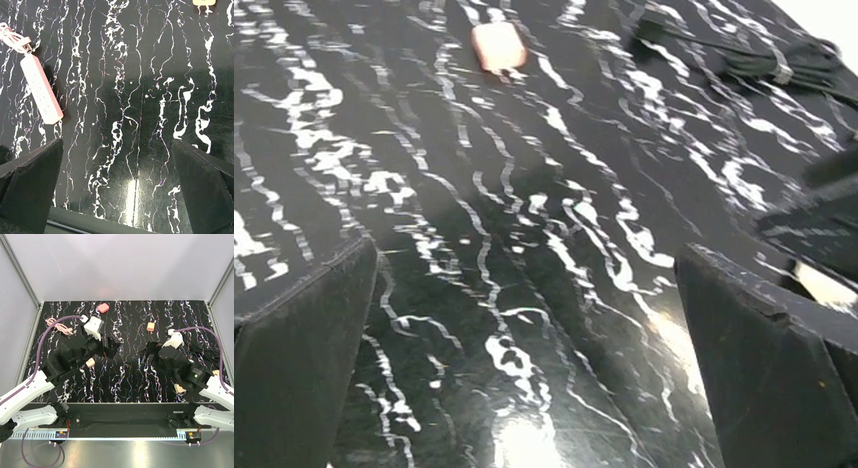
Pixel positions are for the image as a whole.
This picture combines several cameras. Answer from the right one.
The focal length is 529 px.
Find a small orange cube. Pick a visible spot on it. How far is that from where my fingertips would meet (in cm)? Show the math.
Where the fingertips would meet: pixel (526, 260), depth ≈ 14.9 cm
Small orange cube: pixel (499, 47), depth ≈ 57.6 cm
Forward = object depth - fingertip depth = 57.6 - 14.9 = 42.7 cm
Right of the fingertips ≈ -3.5 cm
Down from the fingertips ≈ -17.8 cm
Straight-line distance = sqrt(forward^2 + right^2 + down^2) = sqrt(42.7^2 + (-3.5)^2 + (-17.8)^2) = 46.4 cm
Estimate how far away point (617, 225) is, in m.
0.511
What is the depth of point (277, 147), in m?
0.498
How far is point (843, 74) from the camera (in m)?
0.662
